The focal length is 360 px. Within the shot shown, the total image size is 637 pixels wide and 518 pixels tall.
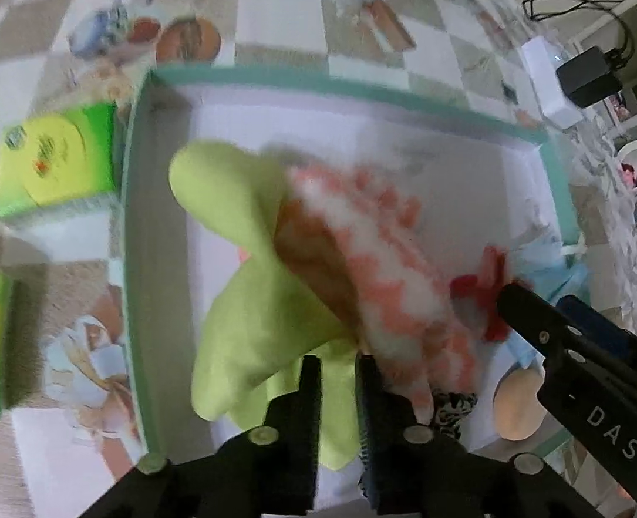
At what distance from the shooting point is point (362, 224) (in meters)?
0.12

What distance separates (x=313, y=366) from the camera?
0.11m

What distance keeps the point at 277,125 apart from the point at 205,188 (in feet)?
0.28

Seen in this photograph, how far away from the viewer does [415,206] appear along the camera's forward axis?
0.18 meters

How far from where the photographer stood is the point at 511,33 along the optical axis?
330mm

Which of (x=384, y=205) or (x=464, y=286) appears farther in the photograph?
(x=464, y=286)

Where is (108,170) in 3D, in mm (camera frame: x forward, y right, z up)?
(131, -89, 38)

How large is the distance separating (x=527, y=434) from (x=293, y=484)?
20.3 centimetres

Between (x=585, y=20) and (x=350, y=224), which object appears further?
(x=585, y=20)

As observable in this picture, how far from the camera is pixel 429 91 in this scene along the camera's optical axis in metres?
0.24

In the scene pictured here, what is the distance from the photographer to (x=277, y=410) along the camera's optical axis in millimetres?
90

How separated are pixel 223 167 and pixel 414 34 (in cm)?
23.3

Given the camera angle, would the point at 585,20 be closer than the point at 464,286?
No

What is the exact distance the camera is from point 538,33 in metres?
0.38

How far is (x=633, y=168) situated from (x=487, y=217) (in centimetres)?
43.3

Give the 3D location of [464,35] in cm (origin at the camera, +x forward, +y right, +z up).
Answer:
(28.1, 13.9, 22.0)

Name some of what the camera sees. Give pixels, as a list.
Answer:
- green cloth [243, 276]

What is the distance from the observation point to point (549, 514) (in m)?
0.04
